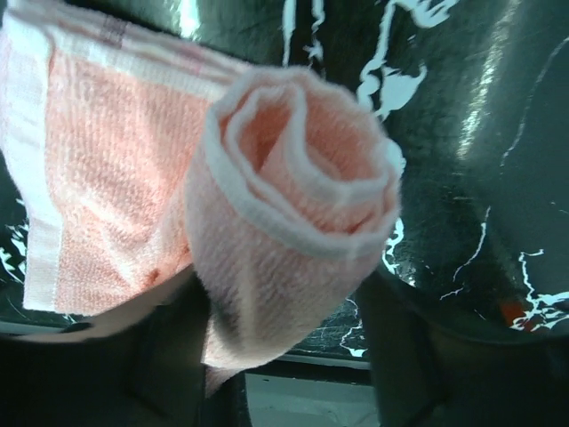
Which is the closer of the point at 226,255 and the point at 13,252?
the point at 226,255

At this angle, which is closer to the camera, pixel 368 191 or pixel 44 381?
pixel 44 381

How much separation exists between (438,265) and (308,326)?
106mm

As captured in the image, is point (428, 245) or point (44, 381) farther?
point (428, 245)

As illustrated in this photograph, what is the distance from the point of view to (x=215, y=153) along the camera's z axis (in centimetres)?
9.3

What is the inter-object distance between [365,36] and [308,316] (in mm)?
99

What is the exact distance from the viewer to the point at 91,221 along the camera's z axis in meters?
0.166

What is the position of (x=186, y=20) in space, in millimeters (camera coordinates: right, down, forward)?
(-37, -71, 124)

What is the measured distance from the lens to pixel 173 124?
140 mm

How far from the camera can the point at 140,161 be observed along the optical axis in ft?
0.496

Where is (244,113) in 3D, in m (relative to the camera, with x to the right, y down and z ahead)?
(-0.012, -0.029, 0.099)

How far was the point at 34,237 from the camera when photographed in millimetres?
184

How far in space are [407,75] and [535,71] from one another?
4.5cm

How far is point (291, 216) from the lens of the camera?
94 millimetres

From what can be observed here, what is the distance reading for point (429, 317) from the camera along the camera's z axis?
80 mm

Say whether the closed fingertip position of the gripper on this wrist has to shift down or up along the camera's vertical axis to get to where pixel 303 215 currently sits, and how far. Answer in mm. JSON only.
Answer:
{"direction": "up", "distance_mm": 20}

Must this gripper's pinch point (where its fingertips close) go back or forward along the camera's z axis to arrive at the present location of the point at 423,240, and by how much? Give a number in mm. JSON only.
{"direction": "forward", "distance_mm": 31}

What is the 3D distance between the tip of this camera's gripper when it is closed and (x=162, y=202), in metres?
0.060

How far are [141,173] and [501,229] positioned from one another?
173 millimetres

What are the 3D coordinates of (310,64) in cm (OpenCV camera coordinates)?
(0.8, -5.7, 12.9)

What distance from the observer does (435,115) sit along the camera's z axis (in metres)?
0.138

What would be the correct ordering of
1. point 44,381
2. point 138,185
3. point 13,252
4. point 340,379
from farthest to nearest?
1. point 340,379
2. point 13,252
3. point 138,185
4. point 44,381

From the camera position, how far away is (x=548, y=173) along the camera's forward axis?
0.149 meters

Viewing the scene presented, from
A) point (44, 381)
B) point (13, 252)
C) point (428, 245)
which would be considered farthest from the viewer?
point (13, 252)

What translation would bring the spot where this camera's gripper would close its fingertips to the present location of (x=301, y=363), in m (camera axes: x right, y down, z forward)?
(0.013, 0.099, 0.132)

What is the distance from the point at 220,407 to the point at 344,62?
184 mm

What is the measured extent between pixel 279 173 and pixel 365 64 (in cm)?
6.2
